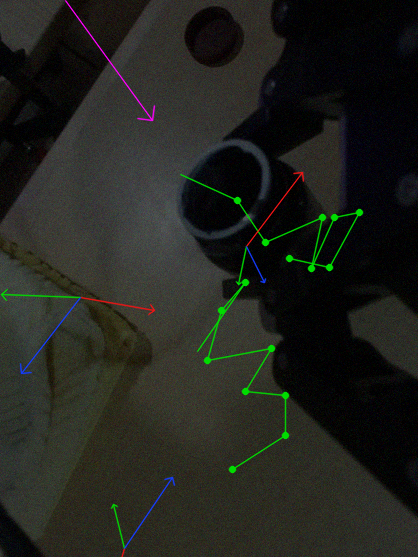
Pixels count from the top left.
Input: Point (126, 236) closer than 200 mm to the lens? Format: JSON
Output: {"value": false}
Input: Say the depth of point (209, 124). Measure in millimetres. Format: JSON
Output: {"value_mm": 333}
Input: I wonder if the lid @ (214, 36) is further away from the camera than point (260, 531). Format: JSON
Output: {"value": true}
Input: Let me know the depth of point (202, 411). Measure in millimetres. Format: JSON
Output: {"value_mm": 303}
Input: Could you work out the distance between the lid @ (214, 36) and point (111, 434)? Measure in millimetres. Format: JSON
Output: {"value_mm": 317}
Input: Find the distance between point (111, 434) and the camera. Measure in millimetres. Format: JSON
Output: {"value_mm": 321}
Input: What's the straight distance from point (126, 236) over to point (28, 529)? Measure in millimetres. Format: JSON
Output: {"value_mm": 230}
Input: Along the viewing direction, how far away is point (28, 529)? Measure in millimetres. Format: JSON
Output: {"value_mm": 307}
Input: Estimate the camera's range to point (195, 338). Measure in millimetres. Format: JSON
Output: {"value_mm": 312}
